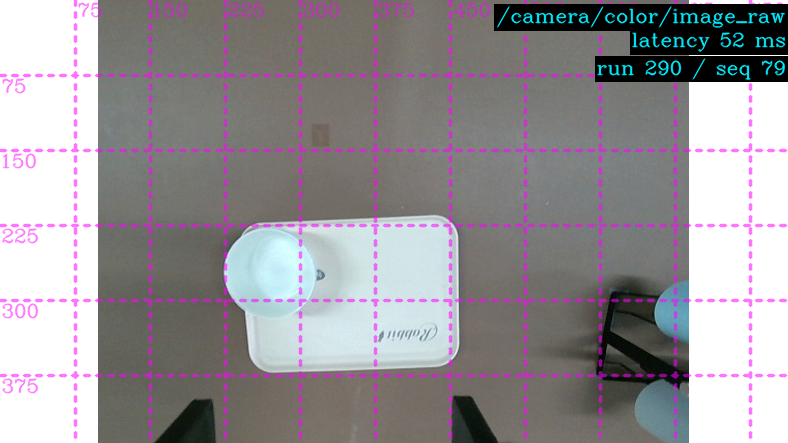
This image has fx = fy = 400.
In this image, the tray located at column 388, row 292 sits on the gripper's right.
